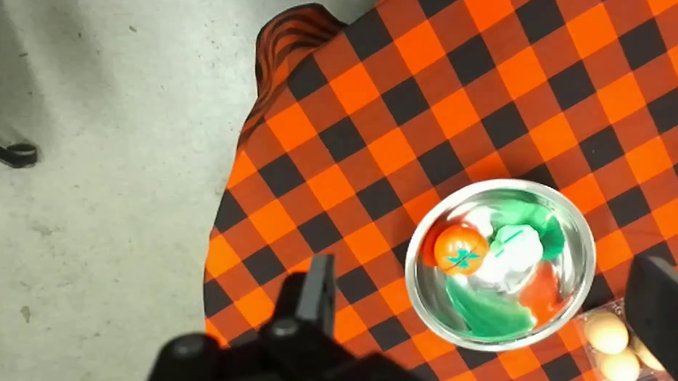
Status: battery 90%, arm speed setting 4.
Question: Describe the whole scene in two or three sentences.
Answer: The camera looks down on a checked orange and black cloth whose edge hangs over a plain grey floor. Towards the right there is a round metal bowl with a tomato and a white and green item in it, and some eggs in a clear container are partly visible at the lower right. Dark, blurry parts of the gripper reach in from the bottom and right edges.

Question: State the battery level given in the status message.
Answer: 90%

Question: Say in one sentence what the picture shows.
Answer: A shiny metal bowl holding a toy-like tomato and a white and green item sits on an orange and black checked cloth, with some eggs nearby and a grey floor to the left.

Question: how far apart the point @ (494, 345) and the surface at (330, 109)
Answer: 0.322 m.

Question: The point @ (462, 250) is how far from the camera?
Answer: 0.590 m.

Question: What is the distance between the point @ (462, 250) and the surface at (526, 338), measured point to point?
Answer: 0.120 m.

Question: depth of the point @ (494, 345)
Answer: 0.577 m.

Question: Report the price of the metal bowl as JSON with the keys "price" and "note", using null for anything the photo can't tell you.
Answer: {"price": null, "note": "The price of the bowl can't be told from the photo."}

